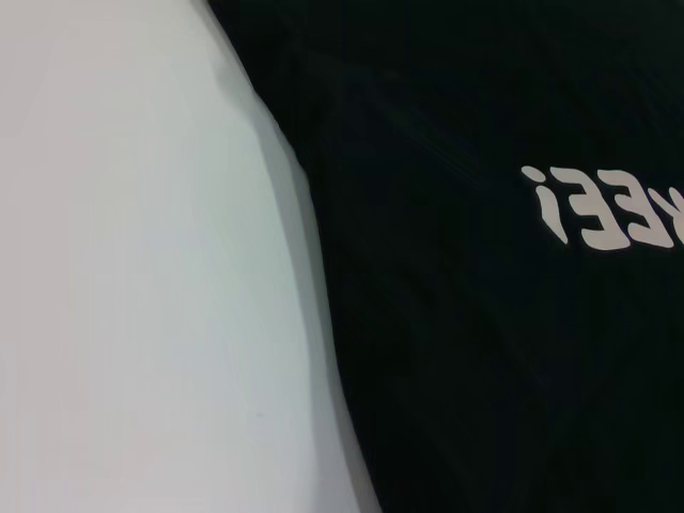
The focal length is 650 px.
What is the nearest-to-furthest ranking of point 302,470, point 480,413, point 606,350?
point 302,470, point 480,413, point 606,350

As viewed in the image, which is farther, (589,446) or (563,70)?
(563,70)

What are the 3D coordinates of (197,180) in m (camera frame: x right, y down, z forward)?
(-0.052, -0.030, 0.247)

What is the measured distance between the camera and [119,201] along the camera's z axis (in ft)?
0.743

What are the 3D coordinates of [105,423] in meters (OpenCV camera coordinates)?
(-0.064, 0.046, 0.182)

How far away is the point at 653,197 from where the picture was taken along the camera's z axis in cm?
38.6

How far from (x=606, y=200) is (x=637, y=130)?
94mm

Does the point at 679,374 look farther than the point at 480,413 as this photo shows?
Yes

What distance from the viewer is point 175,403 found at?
19.4 cm

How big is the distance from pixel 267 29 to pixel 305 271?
132 millimetres

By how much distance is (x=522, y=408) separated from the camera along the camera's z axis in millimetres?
245

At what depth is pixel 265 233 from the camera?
246 millimetres

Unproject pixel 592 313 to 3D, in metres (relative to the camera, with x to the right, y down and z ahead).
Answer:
(0.117, 0.024, 0.298)

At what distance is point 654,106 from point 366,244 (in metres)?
0.306

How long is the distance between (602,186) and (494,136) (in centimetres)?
7.3

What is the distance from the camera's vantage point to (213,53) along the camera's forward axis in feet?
0.959

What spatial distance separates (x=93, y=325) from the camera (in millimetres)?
197

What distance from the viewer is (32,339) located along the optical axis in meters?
0.187

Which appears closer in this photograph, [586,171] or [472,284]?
[472,284]

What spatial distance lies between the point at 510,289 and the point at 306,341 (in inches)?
3.94

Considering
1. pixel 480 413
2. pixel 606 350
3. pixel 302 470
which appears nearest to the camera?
pixel 302 470

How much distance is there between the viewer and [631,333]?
30.3 centimetres
